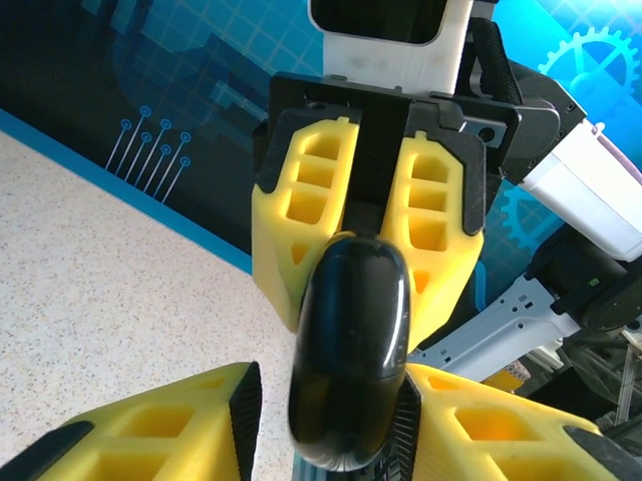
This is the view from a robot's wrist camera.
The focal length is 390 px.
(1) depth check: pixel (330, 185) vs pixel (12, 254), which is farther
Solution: I think pixel (12, 254).
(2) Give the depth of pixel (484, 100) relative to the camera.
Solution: Maybe 15.2 centimetres.
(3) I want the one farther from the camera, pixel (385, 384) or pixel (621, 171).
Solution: Pixel (621, 171).
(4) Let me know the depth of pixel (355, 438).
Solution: Its depth is about 7.2 centimetres.
